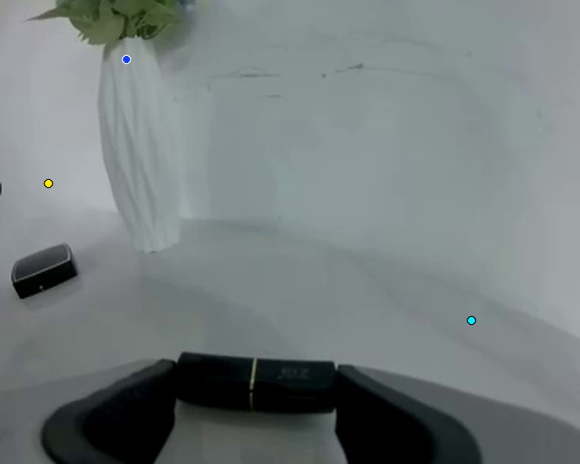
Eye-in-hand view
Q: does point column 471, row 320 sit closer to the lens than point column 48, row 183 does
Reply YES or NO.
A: YES
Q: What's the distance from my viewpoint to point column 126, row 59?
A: ~149 mm
